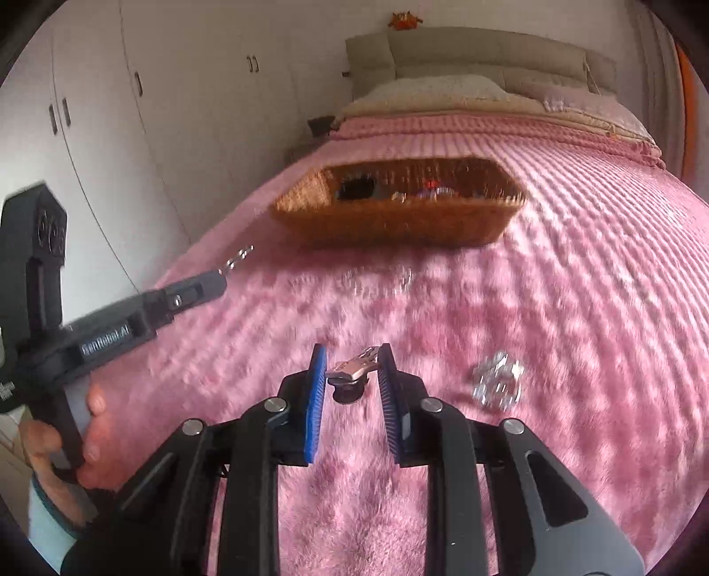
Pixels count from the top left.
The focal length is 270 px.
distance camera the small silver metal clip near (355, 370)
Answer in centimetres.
Close to 11.3 cm.
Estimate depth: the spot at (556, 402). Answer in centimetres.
That's 13.3 cm.
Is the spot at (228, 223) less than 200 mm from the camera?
no
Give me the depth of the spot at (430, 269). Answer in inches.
The camera is 10.2 in from the spot at (430, 269).
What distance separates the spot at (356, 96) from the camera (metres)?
Roughly 1.465 m from the viewpoint.
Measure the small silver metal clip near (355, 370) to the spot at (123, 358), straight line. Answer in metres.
It comes to 0.314 m.
